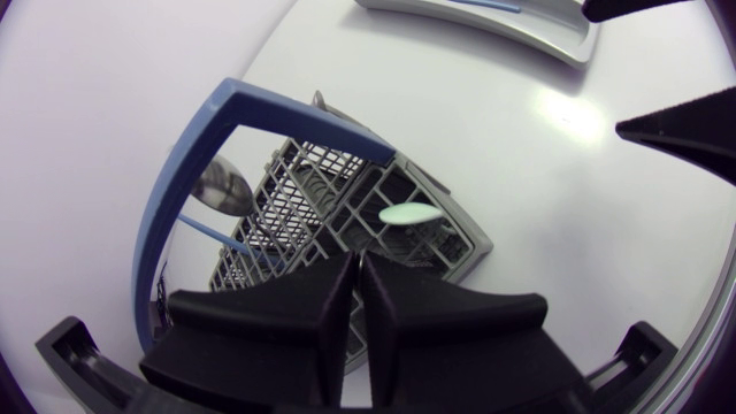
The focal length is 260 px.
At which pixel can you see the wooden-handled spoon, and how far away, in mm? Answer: Not visible.
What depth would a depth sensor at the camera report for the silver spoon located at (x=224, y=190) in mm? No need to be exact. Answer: 115
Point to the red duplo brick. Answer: No red duplo brick visible.
